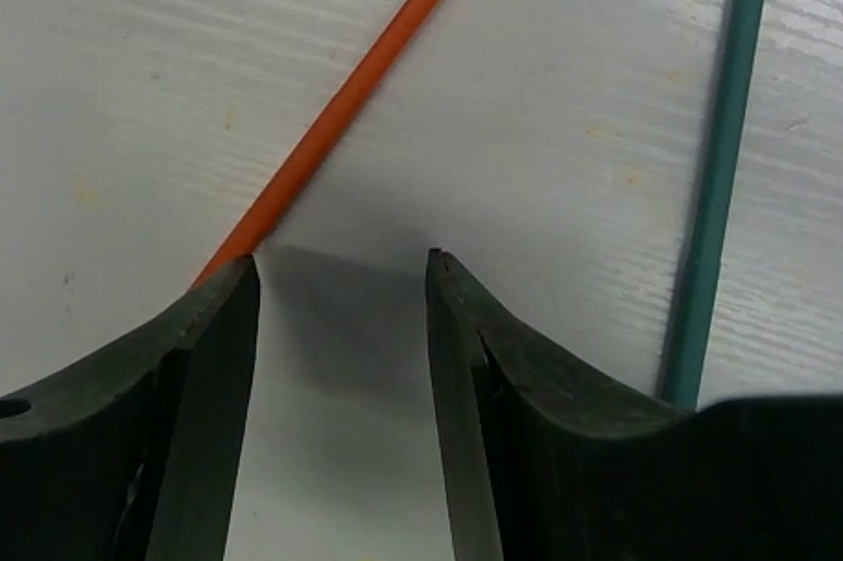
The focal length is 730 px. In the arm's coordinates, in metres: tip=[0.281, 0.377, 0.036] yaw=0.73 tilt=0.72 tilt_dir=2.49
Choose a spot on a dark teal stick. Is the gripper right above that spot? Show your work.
Dark teal stick: pixel (725, 98)
Going straight down, the gripper lands at: (348, 260)
Gap right in the image ≈ 0.073 m
Gap up in the image ≈ 0.035 m
Image right, in the arm's axes = (cos(yaw), sin(yaw)) = (cos(0.73), sin(0.73)) = (0.745, 0.667)
Image up, in the arm's axes = (-sin(yaw), cos(yaw)) = (-0.667, 0.745)
Move = gap right × image right + gap up × image up = 0.073 × (0.745, 0.667) + 0.035 × (-0.667, 0.745) = (0.031, 0.075) m
Target = tip + move = (0.281, 0.377) + (0.031, 0.075) = (0.312, 0.452) m
Distance to move = √(0.031² + 0.075²) = 0.081 m
Lined up (within 0.02 m)? 0.081 ≥ 0.02, so no
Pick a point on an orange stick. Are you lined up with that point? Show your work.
Orange stick: pixel (421, 8)
Going straight down, the gripper lands at: (348, 260)
Gap right in the image ≈ 0.016 m
Gap up in the image ≈ 0.053 m
Image right, in the arm's axes = (cos(yaw), sin(yaw)) = (cos(0.73), sin(0.73)) = (0.745, 0.667)
Image up, in the arm's axes = (-sin(yaw), cos(yaw)) = (-0.667, 0.745)
Move = gap right × image right + gap up × image up = 0.016 × (0.745, 0.667) + 0.053 × (-0.667, 0.745) = (-0.023, 0.050) m
Target = tip + move = (0.281, 0.377) + (-0.023, 0.050) = (0.258, 0.427) m
Distance to move = √((-0.023)² + 0.050²) = 0.055 m
Lined up (within 0.02 m)? 0.055 ≥ 0.02, so no
